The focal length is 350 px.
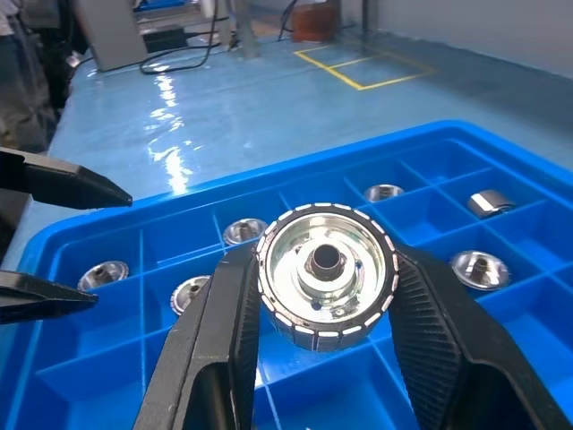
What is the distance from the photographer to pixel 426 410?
69mm

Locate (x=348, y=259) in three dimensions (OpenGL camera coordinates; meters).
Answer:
(0.016, -0.011, -0.086)

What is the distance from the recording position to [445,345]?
0.208ft

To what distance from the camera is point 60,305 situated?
0.149 metres

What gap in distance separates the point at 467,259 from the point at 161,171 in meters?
0.340

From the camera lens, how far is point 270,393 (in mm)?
157

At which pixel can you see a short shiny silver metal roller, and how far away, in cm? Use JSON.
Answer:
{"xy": [325, 272], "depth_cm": 8.3}

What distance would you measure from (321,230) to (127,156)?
0.435m

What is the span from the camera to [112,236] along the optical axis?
0.237 meters

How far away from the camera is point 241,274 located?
0.081m

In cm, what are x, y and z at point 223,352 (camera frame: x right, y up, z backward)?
(-1.0, -2.3, -6.1)

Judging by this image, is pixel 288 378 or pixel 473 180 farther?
pixel 473 180

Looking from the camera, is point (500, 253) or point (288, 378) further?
point (500, 253)

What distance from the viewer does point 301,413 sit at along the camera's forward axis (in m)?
0.170

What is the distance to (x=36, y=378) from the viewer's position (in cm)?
16.9

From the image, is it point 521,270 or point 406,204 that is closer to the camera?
point 521,270

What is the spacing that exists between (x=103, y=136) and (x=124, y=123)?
0.049 meters

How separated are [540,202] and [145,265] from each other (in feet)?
0.849
